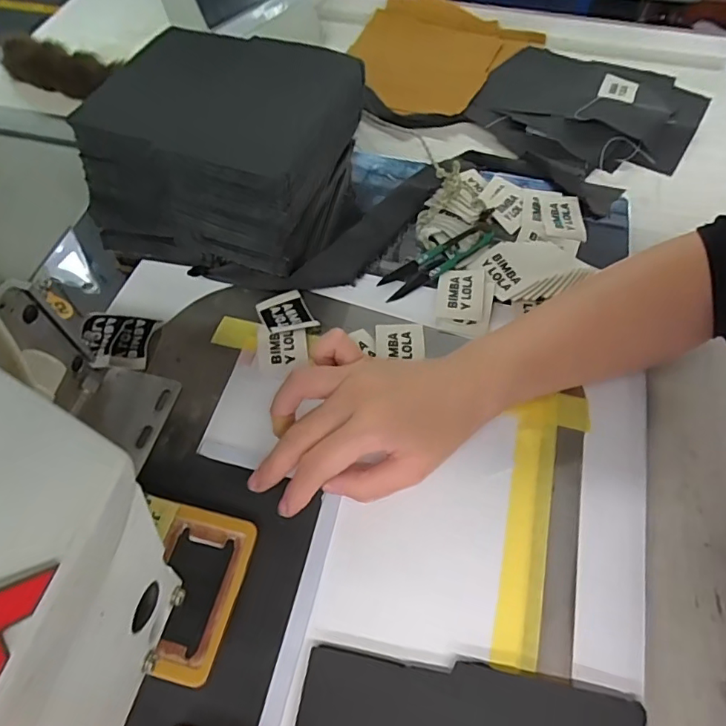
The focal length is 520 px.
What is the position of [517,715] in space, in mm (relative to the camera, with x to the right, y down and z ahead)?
(78, 177, 262)

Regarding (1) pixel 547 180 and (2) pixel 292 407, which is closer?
(2) pixel 292 407

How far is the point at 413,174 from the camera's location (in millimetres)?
475

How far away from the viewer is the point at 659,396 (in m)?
0.376

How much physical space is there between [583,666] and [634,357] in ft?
0.630

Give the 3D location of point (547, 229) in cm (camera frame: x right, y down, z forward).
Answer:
(15.2, -11.0, 43.0)

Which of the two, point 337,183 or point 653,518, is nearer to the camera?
point 653,518

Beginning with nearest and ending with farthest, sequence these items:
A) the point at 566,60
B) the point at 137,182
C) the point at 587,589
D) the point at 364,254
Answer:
the point at 587,589
the point at 137,182
the point at 364,254
the point at 566,60

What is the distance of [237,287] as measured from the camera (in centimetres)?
40.1

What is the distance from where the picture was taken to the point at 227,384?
0.358 m

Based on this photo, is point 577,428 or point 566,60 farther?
point 566,60

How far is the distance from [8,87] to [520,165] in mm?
567

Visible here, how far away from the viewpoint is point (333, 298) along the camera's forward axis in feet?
1.310

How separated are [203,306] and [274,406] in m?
0.138

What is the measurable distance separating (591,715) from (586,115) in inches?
19.82

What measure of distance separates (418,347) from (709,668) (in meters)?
0.251

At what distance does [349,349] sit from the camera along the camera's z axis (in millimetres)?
310

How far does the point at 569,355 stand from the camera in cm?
33.3

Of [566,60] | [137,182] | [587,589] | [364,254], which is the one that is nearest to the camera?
[587,589]

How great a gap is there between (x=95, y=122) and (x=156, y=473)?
238 millimetres

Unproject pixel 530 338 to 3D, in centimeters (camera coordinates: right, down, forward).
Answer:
(10.9, -1.6, 33.8)

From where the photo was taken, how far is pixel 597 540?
313 millimetres

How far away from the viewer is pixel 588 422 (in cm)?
34.6
